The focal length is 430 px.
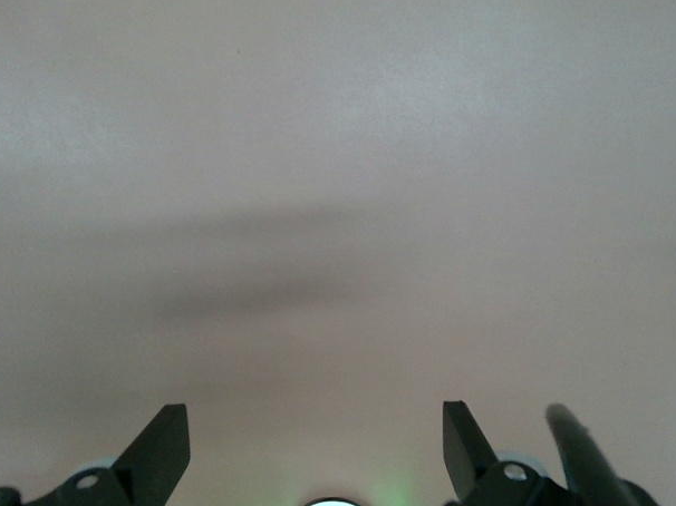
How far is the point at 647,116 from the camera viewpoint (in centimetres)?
53.5

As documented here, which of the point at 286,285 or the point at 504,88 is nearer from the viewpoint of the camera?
the point at 504,88

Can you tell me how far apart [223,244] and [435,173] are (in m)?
0.302

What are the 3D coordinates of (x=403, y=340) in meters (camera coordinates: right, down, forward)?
(0.094, 0.126, 0.620)

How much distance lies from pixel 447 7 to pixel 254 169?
0.314 m

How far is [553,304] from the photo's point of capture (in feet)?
1.965

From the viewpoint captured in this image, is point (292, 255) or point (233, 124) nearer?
point (233, 124)

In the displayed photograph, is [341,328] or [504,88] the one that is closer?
[504,88]

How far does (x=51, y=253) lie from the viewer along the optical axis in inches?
24.03

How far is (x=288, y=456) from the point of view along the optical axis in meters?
0.673

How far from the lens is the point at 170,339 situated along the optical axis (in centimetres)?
63.4

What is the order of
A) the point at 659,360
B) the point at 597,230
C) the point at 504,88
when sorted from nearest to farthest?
the point at 504,88
the point at 597,230
the point at 659,360

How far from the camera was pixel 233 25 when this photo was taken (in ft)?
1.746

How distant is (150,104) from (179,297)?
0.264 metres

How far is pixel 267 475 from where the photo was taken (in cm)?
68.3

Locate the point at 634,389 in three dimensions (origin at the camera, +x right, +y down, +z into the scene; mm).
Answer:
(436, 201, 624)

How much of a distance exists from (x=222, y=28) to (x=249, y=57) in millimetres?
47

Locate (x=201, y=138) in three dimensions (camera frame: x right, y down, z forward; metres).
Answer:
(-0.179, -0.150, 0.566)

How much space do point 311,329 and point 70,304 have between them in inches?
13.83

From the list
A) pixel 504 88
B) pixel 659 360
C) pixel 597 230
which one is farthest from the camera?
pixel 659 360

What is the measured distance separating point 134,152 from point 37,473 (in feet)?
1.791

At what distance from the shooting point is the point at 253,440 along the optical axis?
2.194 feet

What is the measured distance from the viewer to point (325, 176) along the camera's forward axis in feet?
1.872
